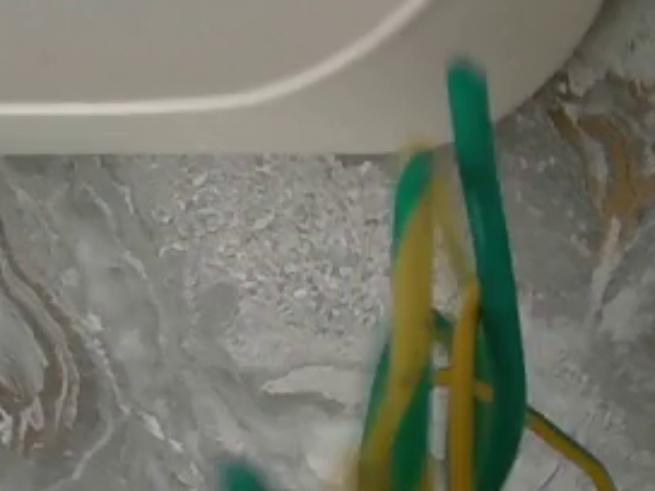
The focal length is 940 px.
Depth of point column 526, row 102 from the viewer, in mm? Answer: 199 millimetres
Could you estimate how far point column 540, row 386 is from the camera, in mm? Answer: 190 millimetres
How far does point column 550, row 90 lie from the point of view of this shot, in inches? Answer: 8 inches
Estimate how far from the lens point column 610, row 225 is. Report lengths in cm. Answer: 19 centimetres
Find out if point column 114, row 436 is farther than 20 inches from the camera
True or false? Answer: False
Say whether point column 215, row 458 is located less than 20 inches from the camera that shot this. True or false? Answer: True
